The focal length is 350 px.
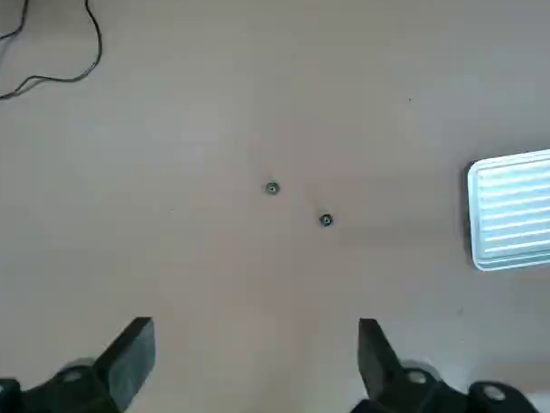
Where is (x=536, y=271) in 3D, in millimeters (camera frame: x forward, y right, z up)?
(626, 474, -118)

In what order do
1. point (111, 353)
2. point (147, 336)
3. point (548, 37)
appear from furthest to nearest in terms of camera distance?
point (548, 37) → point (147, 336) → point (111, 353)

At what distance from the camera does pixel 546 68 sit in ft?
1.882

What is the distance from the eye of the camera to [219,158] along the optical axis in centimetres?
60.9

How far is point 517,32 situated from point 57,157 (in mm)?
805

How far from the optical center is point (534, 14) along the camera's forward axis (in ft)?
1.842

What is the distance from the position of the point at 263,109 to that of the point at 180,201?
21.7cm

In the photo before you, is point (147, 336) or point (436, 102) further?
point (436, 102)

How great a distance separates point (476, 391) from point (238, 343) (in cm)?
62.1

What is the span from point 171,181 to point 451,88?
50.2cm

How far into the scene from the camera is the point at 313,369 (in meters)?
0.665

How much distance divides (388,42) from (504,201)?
340 mm

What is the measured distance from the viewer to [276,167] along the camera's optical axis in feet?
1.998

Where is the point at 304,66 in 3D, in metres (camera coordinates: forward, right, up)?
(0.583, 0.050, 0.233)

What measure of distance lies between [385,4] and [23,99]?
62.8 centimetres

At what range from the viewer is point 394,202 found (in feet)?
2.013

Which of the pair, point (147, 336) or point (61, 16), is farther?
point (61, 16)

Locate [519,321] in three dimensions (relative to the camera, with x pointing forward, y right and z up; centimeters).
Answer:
(64.1, 45.6, -21.4)

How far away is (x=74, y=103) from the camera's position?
1.972 ft

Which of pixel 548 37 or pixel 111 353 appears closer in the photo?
pixel 111 353

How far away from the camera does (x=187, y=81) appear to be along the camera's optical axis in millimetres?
591

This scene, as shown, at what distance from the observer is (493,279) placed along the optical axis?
63.0cm

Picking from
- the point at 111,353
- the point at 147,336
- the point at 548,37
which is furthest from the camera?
the point at 548,37
